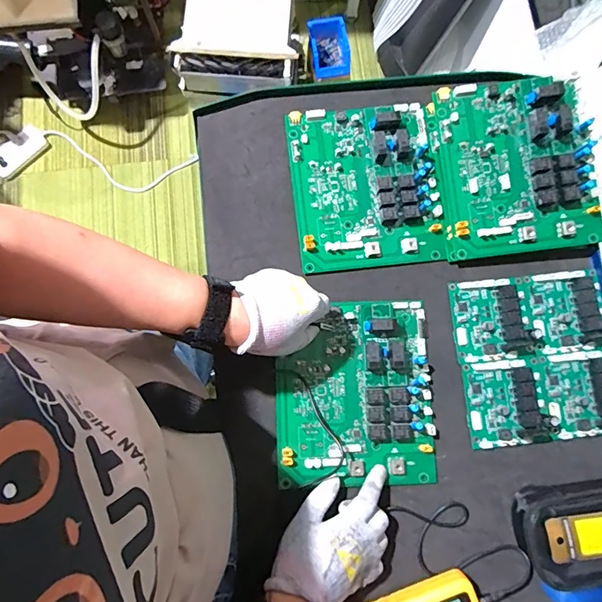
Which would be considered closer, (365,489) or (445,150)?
(365,489)

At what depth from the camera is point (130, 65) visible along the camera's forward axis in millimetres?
1328

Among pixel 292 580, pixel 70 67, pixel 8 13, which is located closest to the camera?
pixel 292 580

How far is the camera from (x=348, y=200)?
0.51 meters

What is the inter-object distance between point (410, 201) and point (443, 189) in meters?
0.04

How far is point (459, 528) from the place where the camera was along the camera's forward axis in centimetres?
46.0

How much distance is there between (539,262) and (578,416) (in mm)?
181

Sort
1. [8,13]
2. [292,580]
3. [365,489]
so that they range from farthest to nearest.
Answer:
[8,13], [365,489], [292,580]

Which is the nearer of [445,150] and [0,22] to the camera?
[445,150]

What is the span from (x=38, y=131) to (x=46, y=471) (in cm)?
154.3

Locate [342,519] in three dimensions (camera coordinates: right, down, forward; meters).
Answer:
(0.041, 0.214, 0.415)

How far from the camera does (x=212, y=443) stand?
39.8 centimetres

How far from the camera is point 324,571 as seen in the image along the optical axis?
38.5 centimetres

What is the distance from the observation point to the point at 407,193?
0.51 m

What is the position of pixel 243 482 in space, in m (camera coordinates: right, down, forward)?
(-0.067, 0.209, 0.488)

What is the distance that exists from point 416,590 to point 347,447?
154 mm

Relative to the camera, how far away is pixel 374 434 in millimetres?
460

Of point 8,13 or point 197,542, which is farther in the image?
point 8,13

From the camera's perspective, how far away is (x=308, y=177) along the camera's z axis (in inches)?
20.24

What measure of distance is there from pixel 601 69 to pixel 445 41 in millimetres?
545

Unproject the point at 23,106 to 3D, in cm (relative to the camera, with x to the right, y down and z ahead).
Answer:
(-93.6, -65.6, 142.9)

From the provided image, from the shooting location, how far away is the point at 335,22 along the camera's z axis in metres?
1.21

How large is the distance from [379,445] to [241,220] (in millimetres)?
305
